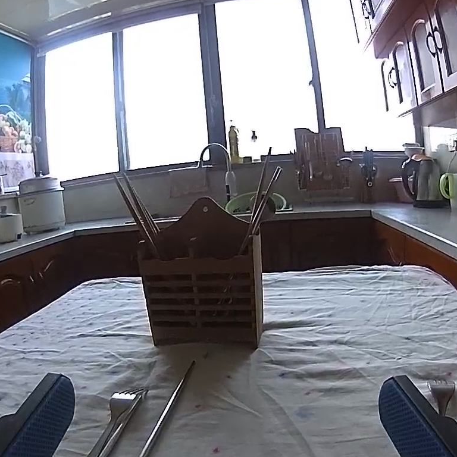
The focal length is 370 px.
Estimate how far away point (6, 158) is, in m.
2.055
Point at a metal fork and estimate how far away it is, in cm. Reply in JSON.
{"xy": [119, 402], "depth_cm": 32.6}
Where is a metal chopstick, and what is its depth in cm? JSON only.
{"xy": [155, 434], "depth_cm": 28.8}
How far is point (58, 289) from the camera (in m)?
1.604
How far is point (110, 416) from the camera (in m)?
0.306
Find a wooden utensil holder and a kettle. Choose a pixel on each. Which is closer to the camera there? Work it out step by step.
Wooden utensil holder: at (198, 300), depth ~ 45.2 cm
Kettle: at (419, 171), depth ~ 145.8 cm
Comparison: 45.2 < 145.8
Answer: wooden utensil holder
